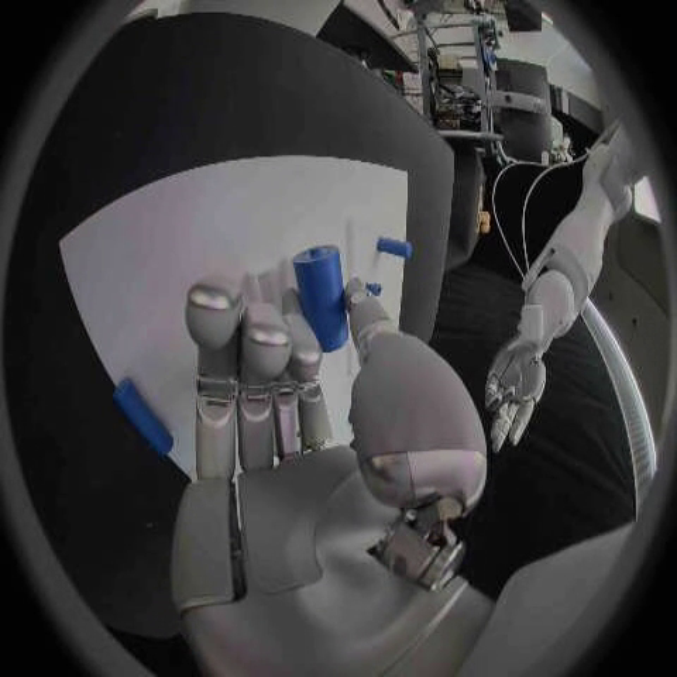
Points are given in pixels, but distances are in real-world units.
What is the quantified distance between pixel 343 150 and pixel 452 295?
196.9cm

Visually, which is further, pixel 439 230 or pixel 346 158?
pixel 439 230

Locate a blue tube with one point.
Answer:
[323, 298]

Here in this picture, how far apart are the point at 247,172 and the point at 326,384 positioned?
0.196 m

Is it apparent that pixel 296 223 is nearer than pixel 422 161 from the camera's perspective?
Yes

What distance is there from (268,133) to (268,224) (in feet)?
0.188

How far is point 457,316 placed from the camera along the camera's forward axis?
1.431 m

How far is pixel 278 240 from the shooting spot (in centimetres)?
13.4

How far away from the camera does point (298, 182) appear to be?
13.0 centimetres

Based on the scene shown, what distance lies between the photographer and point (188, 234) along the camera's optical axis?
8.8 centimetres

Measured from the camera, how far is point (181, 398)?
109mm

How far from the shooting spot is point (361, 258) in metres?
0.213

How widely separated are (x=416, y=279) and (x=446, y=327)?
115.7 cm

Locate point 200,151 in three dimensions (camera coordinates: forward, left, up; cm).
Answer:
(7.7, 8.0, 9.0)

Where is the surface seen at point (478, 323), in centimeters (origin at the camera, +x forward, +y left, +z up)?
(133.2, -124.7, 9.0)

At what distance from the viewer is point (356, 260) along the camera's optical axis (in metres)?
0.207

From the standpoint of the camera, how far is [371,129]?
0.169 meters

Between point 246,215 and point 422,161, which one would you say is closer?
point 246,215
